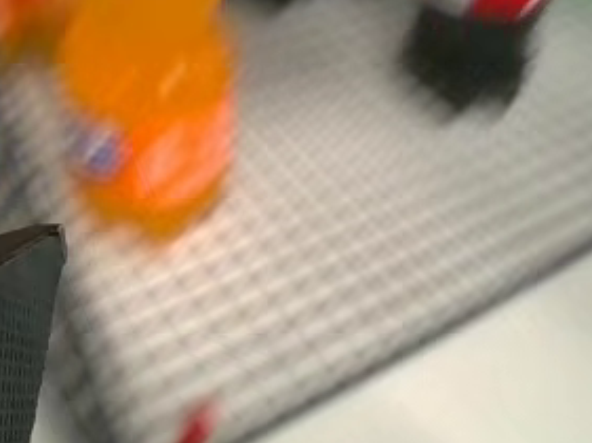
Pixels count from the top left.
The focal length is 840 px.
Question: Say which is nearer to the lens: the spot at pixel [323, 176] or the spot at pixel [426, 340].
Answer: The spot at pixel [426, 340] is closer to the camera.

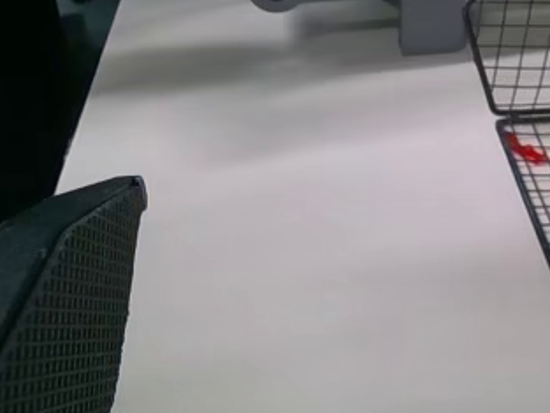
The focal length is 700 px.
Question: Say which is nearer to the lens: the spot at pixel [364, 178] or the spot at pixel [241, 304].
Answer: The spot at pixel [241, 304] is closer to the camera.

